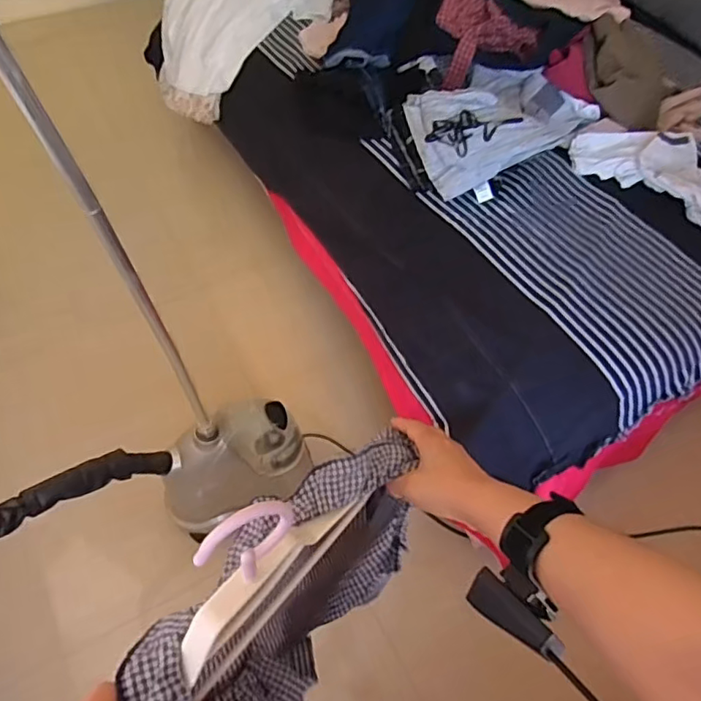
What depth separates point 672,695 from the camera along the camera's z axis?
0.996ft

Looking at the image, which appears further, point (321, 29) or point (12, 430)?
point (12, 430)

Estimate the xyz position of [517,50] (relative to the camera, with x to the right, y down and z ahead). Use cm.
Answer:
(43.2, -77.4, 143.6)

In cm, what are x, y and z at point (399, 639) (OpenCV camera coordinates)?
(11.1, 65.0, 130.7)

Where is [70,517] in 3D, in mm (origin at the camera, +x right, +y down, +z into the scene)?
(-1069, 637, 2236)

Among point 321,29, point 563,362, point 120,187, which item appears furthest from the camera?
point 120,187

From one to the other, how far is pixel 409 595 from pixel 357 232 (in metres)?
0.84

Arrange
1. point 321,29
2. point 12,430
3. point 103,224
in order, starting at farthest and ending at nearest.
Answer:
point 12,430
point 321,29
point 103,224

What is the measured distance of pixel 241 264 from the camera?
2177 mm

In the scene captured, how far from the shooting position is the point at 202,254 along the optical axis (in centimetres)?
218.8

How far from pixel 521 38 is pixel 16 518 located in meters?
1.51

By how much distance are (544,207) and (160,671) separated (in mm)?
1311

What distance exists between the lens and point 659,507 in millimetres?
1571

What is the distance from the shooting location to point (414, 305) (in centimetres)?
123.5

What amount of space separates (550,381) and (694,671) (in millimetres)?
863

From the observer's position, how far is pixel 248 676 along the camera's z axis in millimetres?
507

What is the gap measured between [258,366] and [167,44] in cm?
106.9

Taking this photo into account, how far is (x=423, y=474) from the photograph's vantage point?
51.4 centimetres

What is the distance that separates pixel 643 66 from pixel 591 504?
1.24m

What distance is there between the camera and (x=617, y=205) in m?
1.39

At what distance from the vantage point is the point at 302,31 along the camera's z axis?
5.622 feet

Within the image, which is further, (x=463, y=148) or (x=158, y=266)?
(x=158, y=266)

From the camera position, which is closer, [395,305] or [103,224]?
[103,224]
